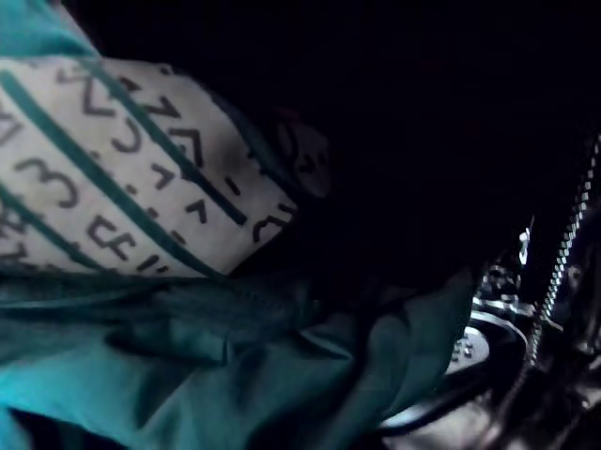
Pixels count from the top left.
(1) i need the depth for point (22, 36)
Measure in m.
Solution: 0.049 meters
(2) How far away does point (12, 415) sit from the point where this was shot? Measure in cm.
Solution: 10.3 centimeters
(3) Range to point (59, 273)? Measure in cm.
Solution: 5.6 centimeters
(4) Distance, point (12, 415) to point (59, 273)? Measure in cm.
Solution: 9.7 centimeters
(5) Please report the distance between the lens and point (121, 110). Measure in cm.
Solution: 4.7 centimeters
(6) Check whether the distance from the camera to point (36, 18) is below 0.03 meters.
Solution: no
